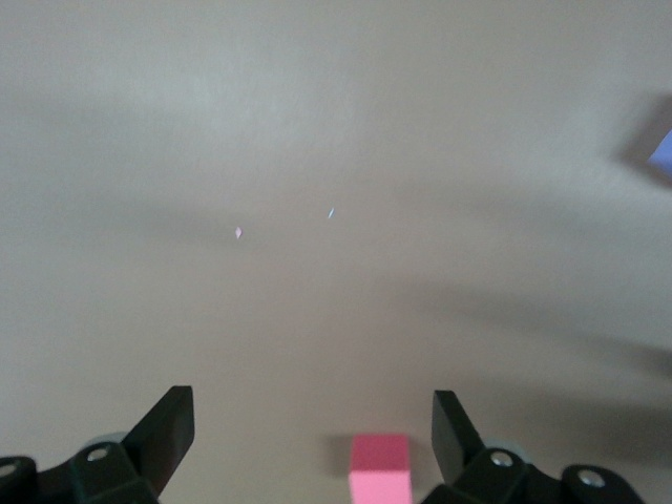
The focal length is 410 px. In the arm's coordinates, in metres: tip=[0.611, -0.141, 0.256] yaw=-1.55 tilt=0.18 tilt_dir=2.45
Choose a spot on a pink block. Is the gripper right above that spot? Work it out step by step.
Pink block: pixel (378, 469)
Spot straight below the gripper: (359, 261)
Gap right in the image ≈ 0.022 m
Gap up in the image ≈ -0.207 m
Image right, in the arm's axes = (cos(yaw), sin(yaw)) = (cos(-1.55), sin(-1.55)) = (0.021, -1.000)
Image up, in the arm's axes = (-sin(yaw), cos(yaw)) = (1.000, 0.021)
Move = gap right × image right + gap up × image up = 0.022 × (0.021, -1.000) + (-0.207) × (1.000, 0.021) = (-0.207, -0.026) m
New position = tip + move = (0.611, -0.141) + (-0.207, -0.026) = (0.404, -0.167) m
Distance to move = √((-0.207)² + (-0.026)²) = 0.209 m
Lined up (within 0.02 m)? 0.209 ≥ 0.02, so no
